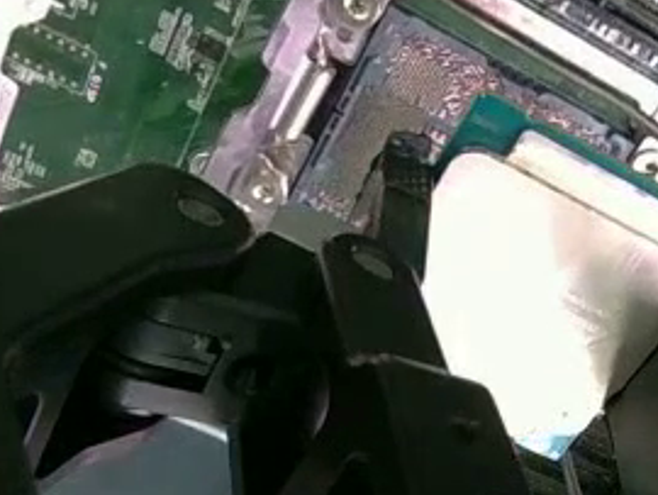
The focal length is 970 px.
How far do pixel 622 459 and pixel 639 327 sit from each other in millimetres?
21

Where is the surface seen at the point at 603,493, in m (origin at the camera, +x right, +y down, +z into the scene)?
(0.073, 0.066, 0.248)

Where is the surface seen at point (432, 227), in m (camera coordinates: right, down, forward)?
(0.015, -0.003, 0.141)

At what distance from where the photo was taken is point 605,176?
0.137 meters

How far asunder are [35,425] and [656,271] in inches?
3.58

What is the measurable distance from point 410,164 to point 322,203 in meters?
0.079

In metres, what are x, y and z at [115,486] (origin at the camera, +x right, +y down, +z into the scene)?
(-0.049, 0.055, 0.227)

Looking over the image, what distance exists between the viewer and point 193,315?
0.102m

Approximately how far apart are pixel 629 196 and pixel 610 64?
0.224ft

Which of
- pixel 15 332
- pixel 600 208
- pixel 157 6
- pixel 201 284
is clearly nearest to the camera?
pixel 15 332

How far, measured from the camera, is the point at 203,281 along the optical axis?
0.340 ft

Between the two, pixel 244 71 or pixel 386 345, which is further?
pixel 244 71

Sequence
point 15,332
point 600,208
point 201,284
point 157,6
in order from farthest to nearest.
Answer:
point 157,6, point 600,208, point 201,284, point 15,332

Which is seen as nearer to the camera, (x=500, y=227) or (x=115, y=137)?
(x=500, y=227)

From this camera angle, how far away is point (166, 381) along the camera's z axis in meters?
0.105

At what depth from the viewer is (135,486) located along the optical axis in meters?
0.229

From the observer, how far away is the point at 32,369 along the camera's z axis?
3.32 inches

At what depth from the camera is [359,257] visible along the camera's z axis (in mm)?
111

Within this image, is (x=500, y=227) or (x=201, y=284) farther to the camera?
(x=500, y=227)

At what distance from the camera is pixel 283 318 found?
0.105 metres

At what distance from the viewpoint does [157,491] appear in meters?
0.230

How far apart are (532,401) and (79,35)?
0.122 m

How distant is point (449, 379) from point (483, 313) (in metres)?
0.059
